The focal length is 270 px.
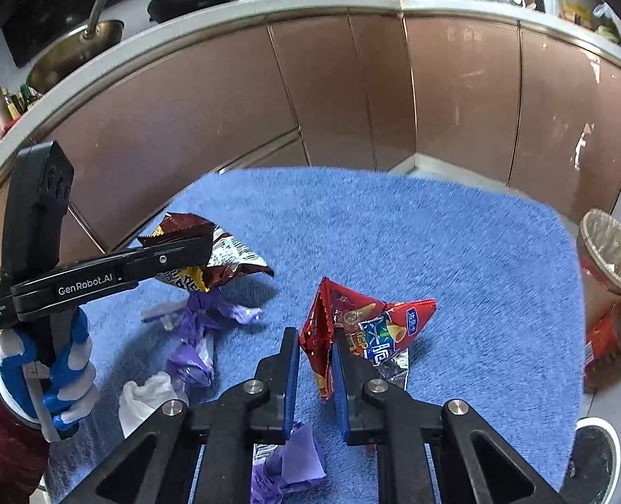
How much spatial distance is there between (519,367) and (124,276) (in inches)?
10.08

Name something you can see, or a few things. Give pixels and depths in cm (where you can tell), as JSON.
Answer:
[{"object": "red snack bag", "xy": [360, 326], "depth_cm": 12.7}, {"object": "white tissue wad", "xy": [146, 395], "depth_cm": 14.2}, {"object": "lined bin", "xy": [610, 248]}]

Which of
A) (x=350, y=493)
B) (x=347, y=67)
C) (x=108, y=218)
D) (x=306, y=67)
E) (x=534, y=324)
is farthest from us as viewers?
(x=347, y=67)

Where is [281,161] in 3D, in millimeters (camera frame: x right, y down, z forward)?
(-80, -246, 683)

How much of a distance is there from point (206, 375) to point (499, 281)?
0.241 metres

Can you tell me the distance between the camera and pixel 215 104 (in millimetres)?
495

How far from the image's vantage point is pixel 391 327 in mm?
130

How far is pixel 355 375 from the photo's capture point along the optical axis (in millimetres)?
82

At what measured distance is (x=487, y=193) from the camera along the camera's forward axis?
243mm

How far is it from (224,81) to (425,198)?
1.649 ft

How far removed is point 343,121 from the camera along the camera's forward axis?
75.4cm

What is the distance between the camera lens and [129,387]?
144 mm

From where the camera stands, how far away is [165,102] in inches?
16.48

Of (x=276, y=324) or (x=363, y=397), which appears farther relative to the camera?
(x=276, y=324)

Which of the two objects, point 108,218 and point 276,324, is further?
point 108,218

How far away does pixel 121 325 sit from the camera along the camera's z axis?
0.242m

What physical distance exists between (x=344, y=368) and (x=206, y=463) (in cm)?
5.7

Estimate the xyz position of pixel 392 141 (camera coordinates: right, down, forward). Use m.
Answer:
(0.324, -0.445, 0.950)
